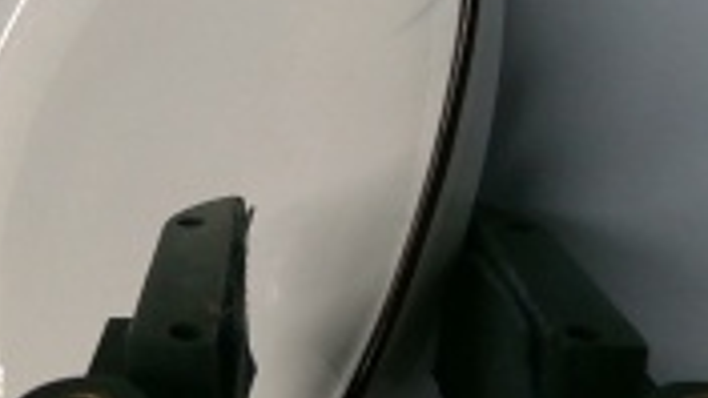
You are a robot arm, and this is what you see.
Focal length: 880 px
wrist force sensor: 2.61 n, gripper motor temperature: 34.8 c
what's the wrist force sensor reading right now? the wrist force sensor reads 2.61 n.
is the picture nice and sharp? no, it's rather soft and blurry, with fairly dim lighting.
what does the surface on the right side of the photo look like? plain, smooth and bluish-grey
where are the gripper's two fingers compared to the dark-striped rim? one finger is to the left of the rim and the other is to the right of it.
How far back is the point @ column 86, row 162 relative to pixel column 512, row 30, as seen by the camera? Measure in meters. It's 0.051 metres deeper.
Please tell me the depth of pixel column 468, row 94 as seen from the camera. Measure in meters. That's 0.079 metres.
